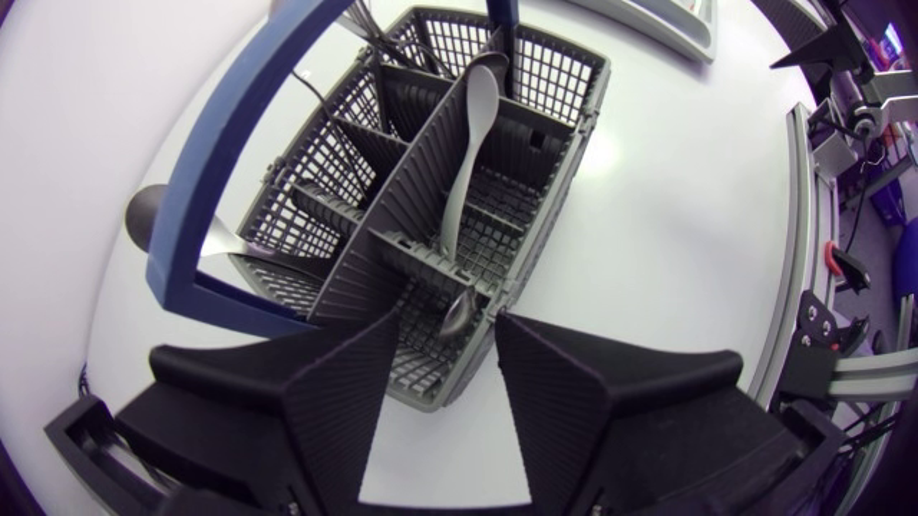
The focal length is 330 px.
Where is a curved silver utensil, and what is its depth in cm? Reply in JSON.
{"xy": [461, 314], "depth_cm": 13.1}
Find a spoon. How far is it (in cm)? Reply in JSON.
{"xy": [224, 242], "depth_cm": 15.8}
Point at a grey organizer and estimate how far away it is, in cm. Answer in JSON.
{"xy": [352, 159], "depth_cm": 21.8}
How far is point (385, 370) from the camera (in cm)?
9.5
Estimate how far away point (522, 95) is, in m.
0.240
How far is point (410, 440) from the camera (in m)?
0.225
